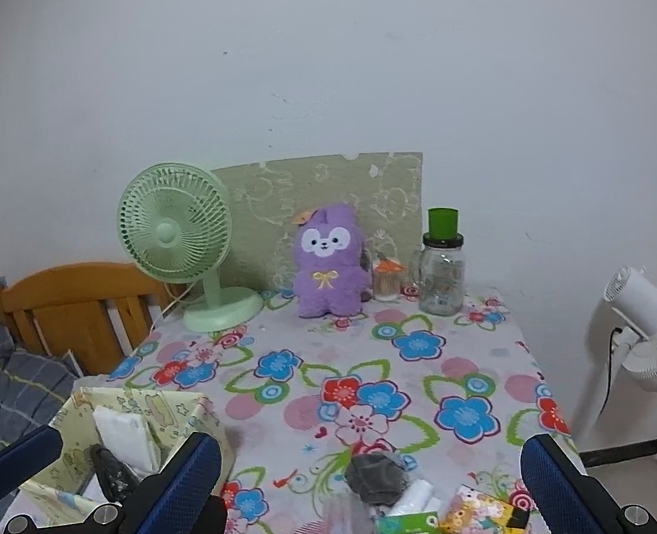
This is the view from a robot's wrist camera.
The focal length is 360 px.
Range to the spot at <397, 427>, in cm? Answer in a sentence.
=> The depth of the spot at <397, 427> is 38.3cm.
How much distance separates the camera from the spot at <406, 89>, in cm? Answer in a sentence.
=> The spot at <406, 89> sits 63.8cm from the camera.
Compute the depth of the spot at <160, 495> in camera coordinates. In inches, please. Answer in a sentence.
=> The spot at <160, 495> appears at a camera distance of 2.7in.
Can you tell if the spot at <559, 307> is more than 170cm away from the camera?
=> no
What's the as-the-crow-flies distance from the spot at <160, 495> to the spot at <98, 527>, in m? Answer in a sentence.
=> The spot at <160, 495> and the spot at <98, 527> are 0.019m apart.
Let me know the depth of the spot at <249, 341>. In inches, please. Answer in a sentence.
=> The spot at <249, 341> is at a depth of 24.1in.
